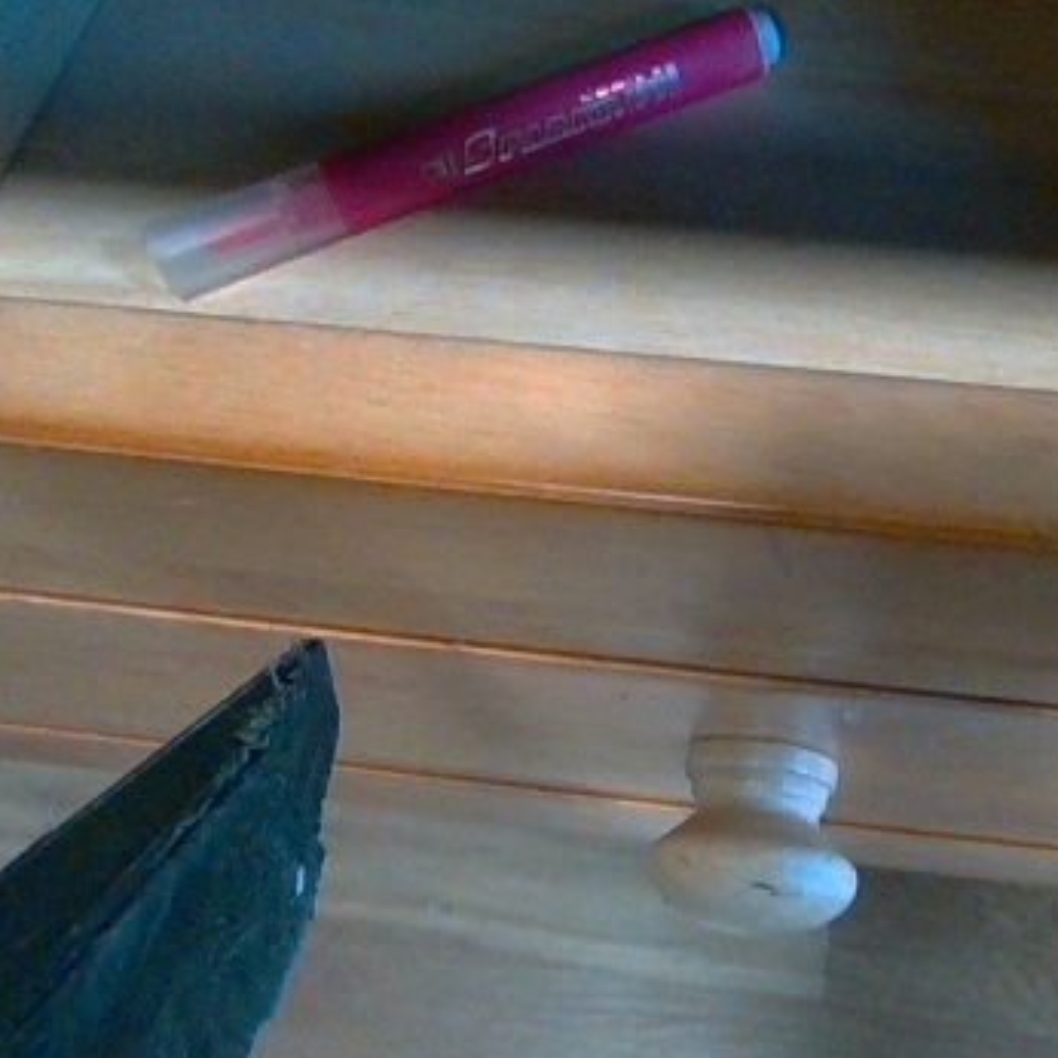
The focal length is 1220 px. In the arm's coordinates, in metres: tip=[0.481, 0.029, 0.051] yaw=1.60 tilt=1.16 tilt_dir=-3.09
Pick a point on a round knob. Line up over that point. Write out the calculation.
Round knob: at (759, 827)
Going straight down, the gripper lands at: (807, 670)
Gap right in the image ≈ -0.004 m
Gap up in the image ≈ -0.002 m
Image right, in the arm's axes = (cos(yaw), sin(yaw)) = (cos(1.60), sin(1.60)) = (-0.029, 1.000)
Image up, in the arm's axes = (-sin(yaw), cos(yaw)) = (-1.000, -0.029)
Move = gap right · image right + gap up · image up = -0.004 · (-0.029, 1.000) + (-0.002) · (-1.000, -0.029) = (0.002, -0.004) m
Target = tip + move = (0.481, 0.029) + (0.002, -0.004) = (0.483, 0.025) m
Distance to move = √(0.002² + (-0.004)²) = 0.004 m
Lined up already (within 0.02 m)? 0.004 < 0.02, so yes
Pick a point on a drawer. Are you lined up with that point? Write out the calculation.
Drawer: at (710, 447)
Going straight down, the gripper lands at: (807, 670)
Gap right in the image ≈ -0.007 m
Gap up in the image ≈ 0.009 m
Image right, in the arm's axes = (cos(yaw), sin(yaw)) = (cos(1.60), sin(1.60)) = (-0.029, 1.000)
Image up, in the arm's axes = (-sin(yaw), cos(yaw)) = (-1.000, -0.029)
Move = gap right · image right + gap up · image up = -0.007 · (-0.029, 1.000) + 0.009 · (-1.000, -0.029) = (-0.009, -0.007) m
Target = tip + move = (0.481, 0.029) + (-0.009, -0.007) = (0.472, 0.022) m
Distance to move = √((-0.009)² + (-0.007)²) = 0.011 m
Lined up (within 0.02 m)? 0.011 < 0.02, so yes
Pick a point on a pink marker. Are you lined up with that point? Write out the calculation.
Pink marker: at (463, 151)
Going straight down, the gripper lands at: (807, 670)
Gap right in the image ≈ -0.058 m
Gap up in the image ≈ 0.134 m
Image right, in the arm's axes = (cos(yaw), sin(yaw)) = (cos(1.60), sin(1.60)) = (-0.029, 1.000)
Image up, in the arm's axes = (-sin(yaw), cos(yaw)) = (-1.000, -0.029)
Move = gap right · image right + gap up · image up = -0.058 · (-0.029, 1.000) + 0.134 · (-1.000, -0.029) = (-0.132, -0.062) m
Target = tip + move = (0.481, 0.029) + (-0.132, -0.062) = (0.349, -0.033) m
Distance to move = √((-0.132)² + (-0.062)²) = 0.146 m
Lined up (within 0.02 m)? 0.146 ≥ 0.02, so no
